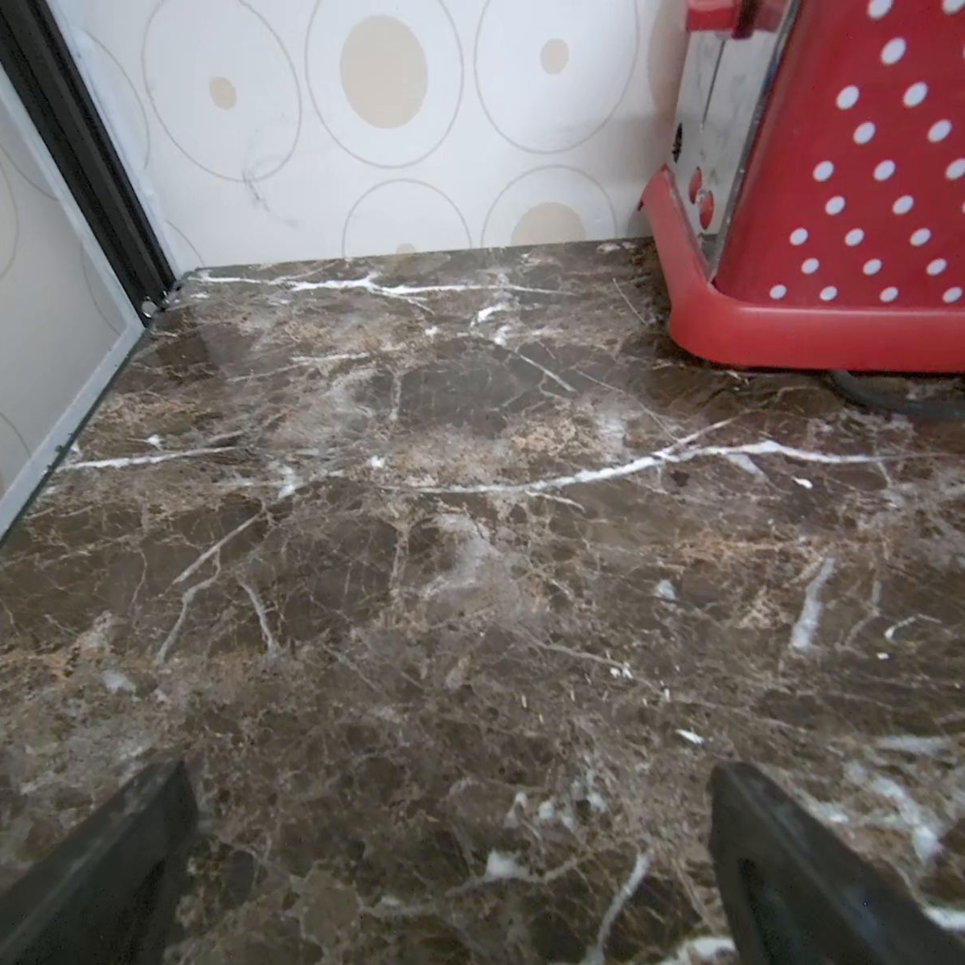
(1) How far must the end effector travel sideways and vertically to aim directly at the red polka-dot toaster, in cm? Use signs: + is right and up.
Solution: [18.6, 8.8]
(2) How far ahead, along the approach direction, is the red polka-dot toaster from the gripper fingers, in cm?
Solution: 16.6
